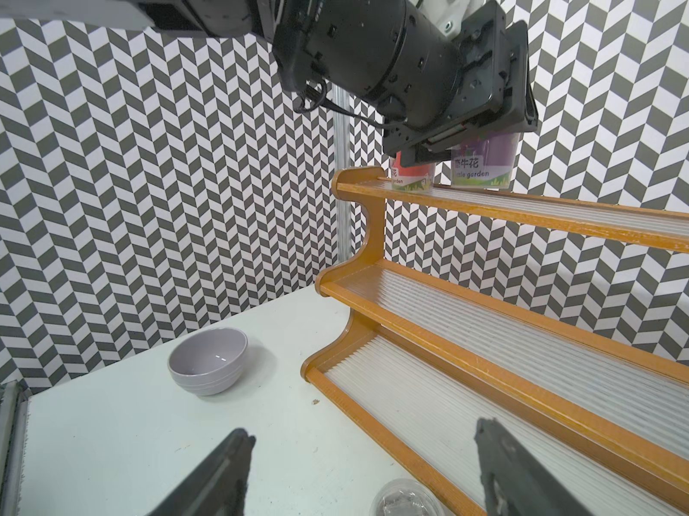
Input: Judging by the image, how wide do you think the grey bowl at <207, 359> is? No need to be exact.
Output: 12 centimeters
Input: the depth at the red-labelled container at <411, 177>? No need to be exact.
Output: 32 centimeters
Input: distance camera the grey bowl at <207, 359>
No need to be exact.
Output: 51 centimeters
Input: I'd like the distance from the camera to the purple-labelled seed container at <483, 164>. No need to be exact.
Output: 24 centimeters
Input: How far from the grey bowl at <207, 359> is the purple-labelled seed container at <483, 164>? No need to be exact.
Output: 50 centimeters
